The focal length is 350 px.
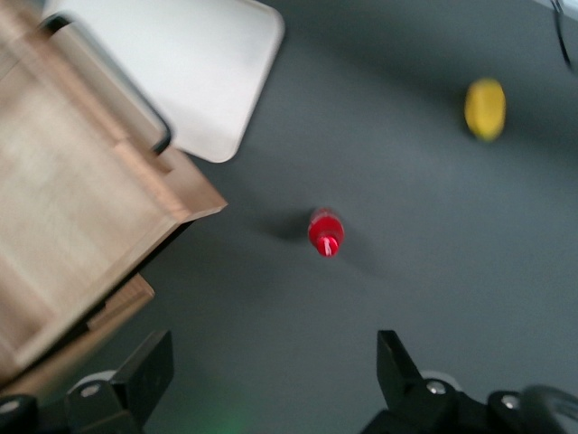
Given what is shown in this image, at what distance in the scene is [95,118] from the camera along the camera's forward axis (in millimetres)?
300

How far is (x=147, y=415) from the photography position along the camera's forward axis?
0.114m

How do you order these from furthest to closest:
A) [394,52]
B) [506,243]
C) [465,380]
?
[465,380]
[506,243]
[394,52]

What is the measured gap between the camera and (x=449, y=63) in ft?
1.859

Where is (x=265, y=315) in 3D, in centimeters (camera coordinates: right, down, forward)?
(-5.3, 18.4, 65.7)

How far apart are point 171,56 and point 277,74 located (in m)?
0.184

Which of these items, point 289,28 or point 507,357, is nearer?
point 289,28

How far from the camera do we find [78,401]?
0.301 feet

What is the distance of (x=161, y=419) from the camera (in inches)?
27.84

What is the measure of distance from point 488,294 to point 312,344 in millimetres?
335

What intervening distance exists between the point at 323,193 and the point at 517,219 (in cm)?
34.1

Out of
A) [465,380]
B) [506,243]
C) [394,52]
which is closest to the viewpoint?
[394,52]

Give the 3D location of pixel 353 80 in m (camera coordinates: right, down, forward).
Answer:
(0.101, -0.228, 0.579)

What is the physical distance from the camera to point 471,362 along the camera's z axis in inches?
25.56

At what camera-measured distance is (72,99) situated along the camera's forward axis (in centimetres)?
30.1

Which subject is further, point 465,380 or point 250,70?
point 465,380

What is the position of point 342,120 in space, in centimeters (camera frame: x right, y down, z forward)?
(8.4, -16.4, 59.1)

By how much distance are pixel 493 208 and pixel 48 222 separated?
655 millimetres

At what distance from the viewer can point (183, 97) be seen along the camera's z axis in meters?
0.597

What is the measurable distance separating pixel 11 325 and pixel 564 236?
822mm

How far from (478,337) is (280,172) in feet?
1.559

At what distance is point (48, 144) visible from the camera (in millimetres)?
359
